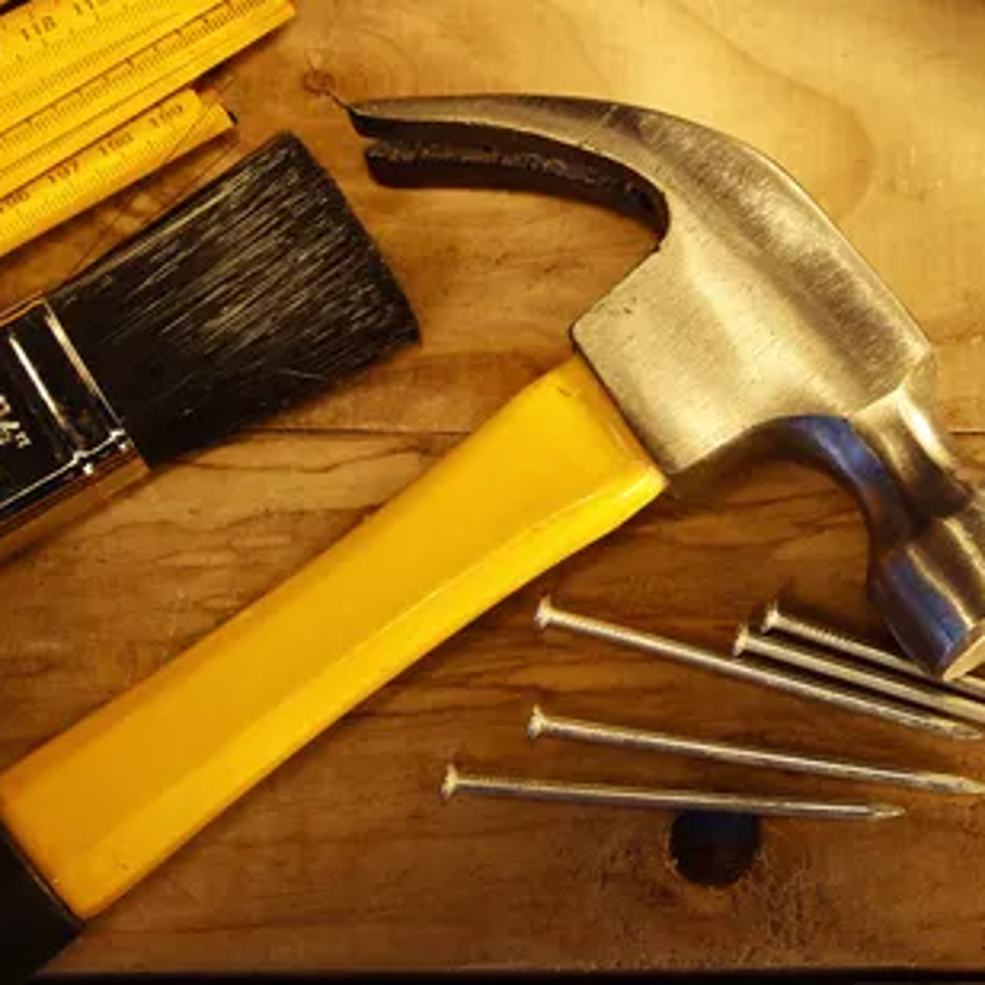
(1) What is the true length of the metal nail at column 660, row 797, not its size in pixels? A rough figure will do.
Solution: 8 centimeters.
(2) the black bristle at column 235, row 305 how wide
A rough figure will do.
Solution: 4 centimeters.
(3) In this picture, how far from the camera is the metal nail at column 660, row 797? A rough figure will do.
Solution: 51 centimeters.
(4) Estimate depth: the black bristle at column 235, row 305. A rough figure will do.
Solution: 51 centimeters.
